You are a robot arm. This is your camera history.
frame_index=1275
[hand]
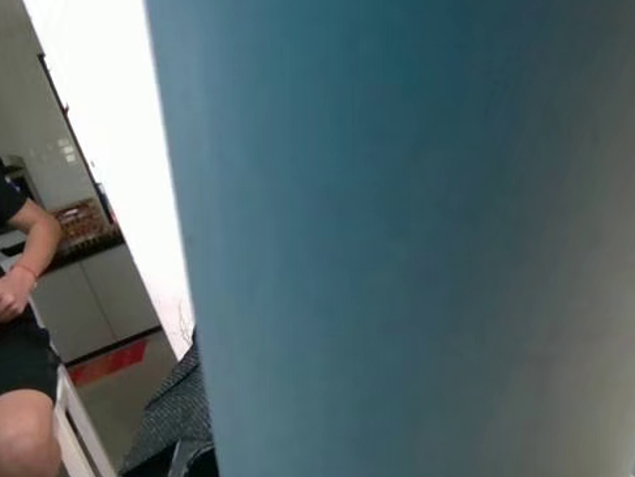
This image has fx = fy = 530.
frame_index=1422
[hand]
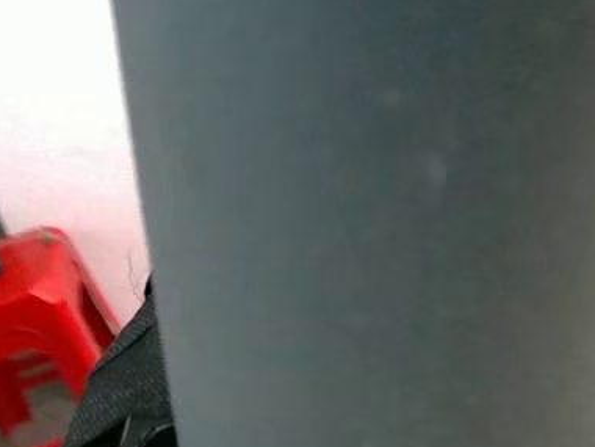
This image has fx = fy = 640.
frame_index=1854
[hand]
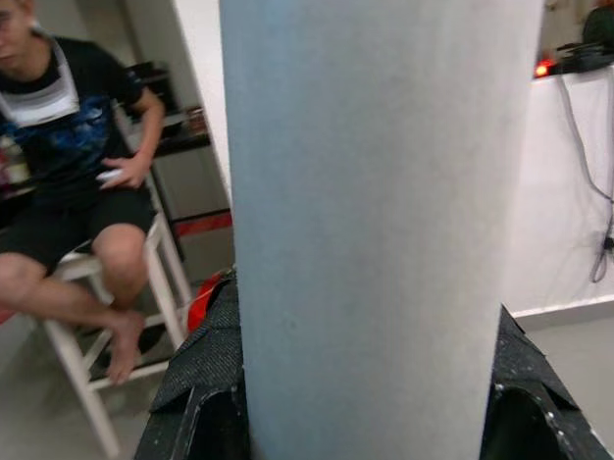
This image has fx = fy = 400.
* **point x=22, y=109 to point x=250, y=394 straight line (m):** 1.293
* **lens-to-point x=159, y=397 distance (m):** 0.063
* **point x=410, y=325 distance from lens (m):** 0.064
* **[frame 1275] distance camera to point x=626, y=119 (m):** 0.046
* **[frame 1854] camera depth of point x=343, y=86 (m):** 0.053
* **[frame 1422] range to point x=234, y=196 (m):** 0.054
